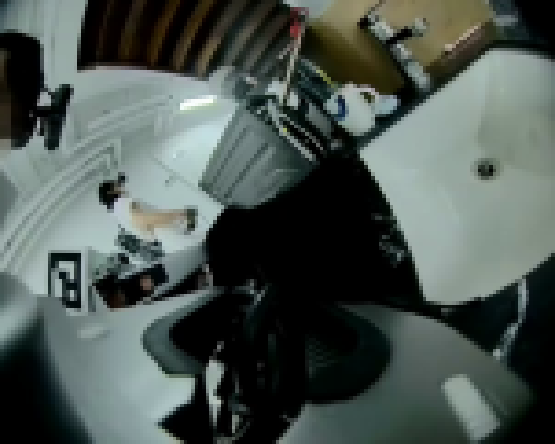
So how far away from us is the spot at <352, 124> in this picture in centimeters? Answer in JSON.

{"answer_cm": 25.1}

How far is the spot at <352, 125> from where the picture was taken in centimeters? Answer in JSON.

{"answer_cm": 25.5}

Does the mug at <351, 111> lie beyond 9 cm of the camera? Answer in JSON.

{"answer": true}

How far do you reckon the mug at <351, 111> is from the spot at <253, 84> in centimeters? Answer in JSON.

{"answer_cm": 139.9}

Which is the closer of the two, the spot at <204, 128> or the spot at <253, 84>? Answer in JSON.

{"answer": "spot at <253, 84>"}

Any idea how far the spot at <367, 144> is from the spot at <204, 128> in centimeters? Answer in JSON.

{"answer_cm": 367.7}

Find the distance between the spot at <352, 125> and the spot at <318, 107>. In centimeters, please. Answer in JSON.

{"answer_cm": 123.4}

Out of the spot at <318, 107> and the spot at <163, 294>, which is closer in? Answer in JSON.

{"answer": "spot at <163, 294>"}

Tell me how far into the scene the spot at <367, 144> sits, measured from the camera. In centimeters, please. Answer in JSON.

{"answer_cm": 25.8}

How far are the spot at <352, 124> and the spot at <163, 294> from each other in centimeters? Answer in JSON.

{"answer_cm": 39.4}

